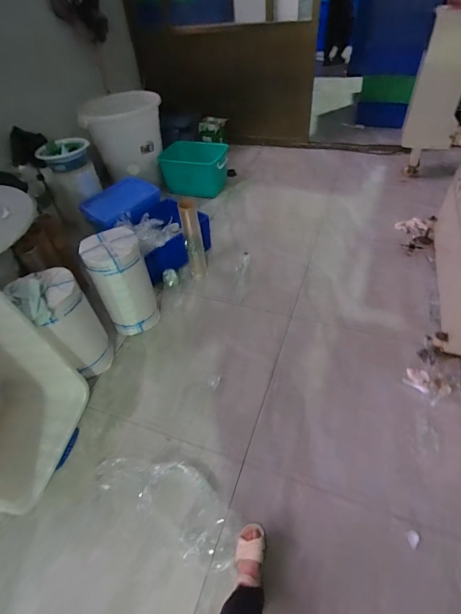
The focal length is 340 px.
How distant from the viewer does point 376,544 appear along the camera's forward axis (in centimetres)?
109.6

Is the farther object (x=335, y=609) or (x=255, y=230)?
(x=255, y=230)

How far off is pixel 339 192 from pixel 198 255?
4.274 feet

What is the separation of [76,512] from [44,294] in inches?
32.93

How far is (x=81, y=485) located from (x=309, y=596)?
87.1cm

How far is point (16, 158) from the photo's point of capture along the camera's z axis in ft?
7.676

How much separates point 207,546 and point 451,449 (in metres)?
0.951

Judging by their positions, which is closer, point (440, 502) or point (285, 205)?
point (440, 502)

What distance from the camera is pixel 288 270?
2050 mm

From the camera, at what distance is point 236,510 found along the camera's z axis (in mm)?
1214

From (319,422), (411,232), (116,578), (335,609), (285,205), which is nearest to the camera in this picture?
(335,609)

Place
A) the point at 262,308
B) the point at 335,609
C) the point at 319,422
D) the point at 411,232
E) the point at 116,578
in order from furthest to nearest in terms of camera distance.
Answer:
the point at 411,232 → the point at 262,308 → the point at 319,422 → the point at 116,578 → the point at 335,609

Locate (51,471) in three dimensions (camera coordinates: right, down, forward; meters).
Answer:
(-0.698, 0.640, 1.326)

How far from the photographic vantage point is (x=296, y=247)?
2217 millimetres

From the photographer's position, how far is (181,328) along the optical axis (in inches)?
71.14

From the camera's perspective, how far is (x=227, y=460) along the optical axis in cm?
132.9

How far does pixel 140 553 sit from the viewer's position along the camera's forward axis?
3.786 feet

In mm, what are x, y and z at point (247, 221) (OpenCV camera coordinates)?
(127, -623, 2489)

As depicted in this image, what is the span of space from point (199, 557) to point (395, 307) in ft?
4.703

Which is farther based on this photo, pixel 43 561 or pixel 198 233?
pixel 198 233

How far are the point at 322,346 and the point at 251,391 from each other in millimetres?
428

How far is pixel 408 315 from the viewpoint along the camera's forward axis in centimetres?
174.3

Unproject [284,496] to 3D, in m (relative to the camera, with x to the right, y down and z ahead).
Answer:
(0.197, 0.696, 1.248)
